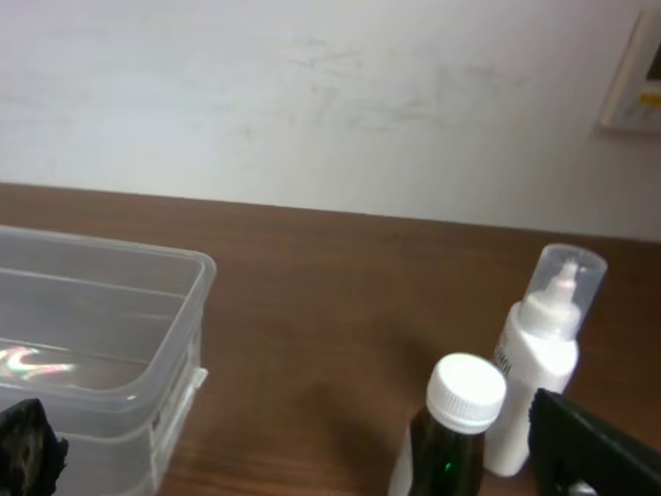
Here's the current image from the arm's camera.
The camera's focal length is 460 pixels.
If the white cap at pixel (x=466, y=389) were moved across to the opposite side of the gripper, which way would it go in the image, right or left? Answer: left
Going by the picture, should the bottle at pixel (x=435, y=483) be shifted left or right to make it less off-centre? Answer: left
